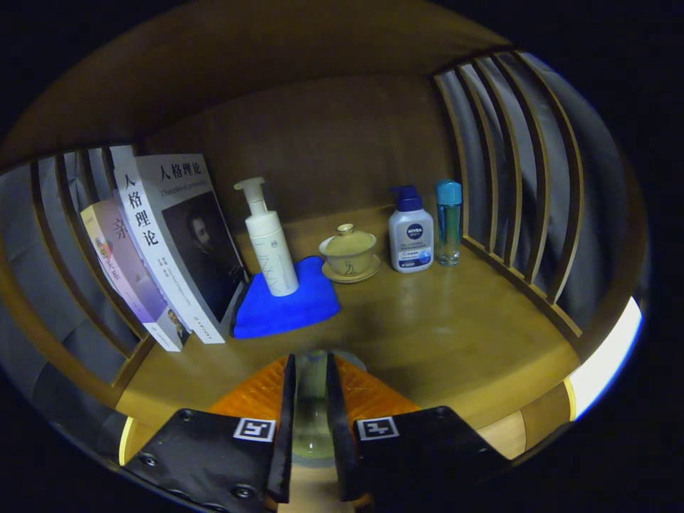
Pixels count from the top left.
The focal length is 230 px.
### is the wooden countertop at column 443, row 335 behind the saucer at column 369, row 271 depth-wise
no

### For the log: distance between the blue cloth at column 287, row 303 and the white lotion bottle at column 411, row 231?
19.4 centimetres

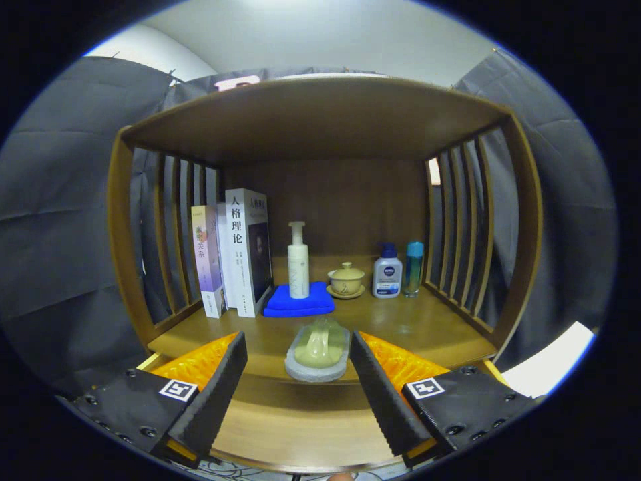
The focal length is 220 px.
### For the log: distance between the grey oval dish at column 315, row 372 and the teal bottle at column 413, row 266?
34.2 centimetres

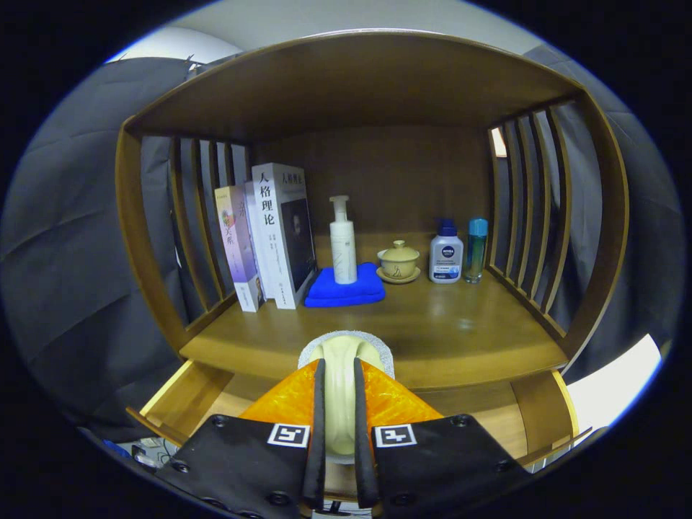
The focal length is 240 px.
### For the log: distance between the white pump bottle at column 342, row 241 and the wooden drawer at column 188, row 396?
39.6 centimetres

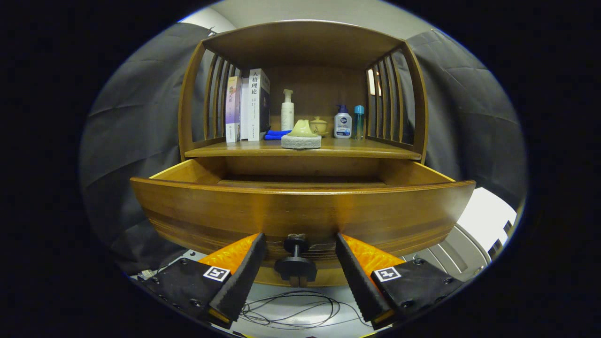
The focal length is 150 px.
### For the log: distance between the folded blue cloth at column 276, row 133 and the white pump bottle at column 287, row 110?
11.6 centimetres

